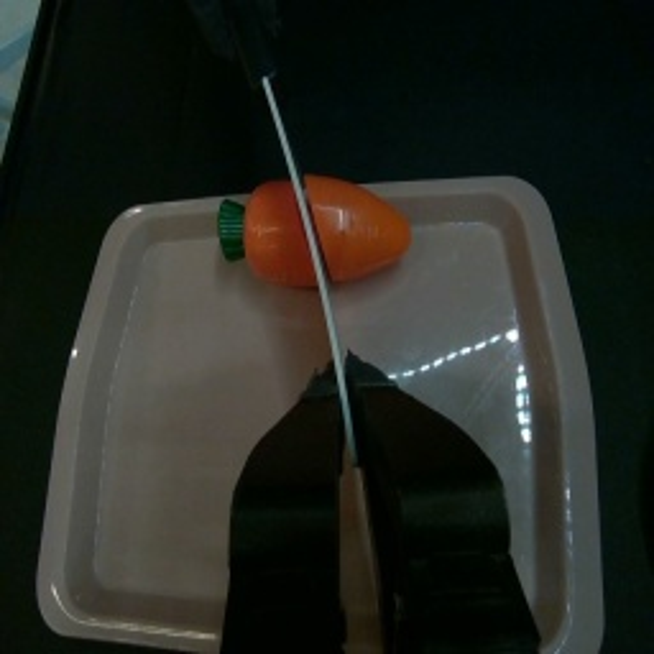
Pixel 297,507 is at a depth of 0.072 m.
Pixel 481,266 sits 0.181 m from the camera.
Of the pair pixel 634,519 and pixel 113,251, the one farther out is pixel 113,251.
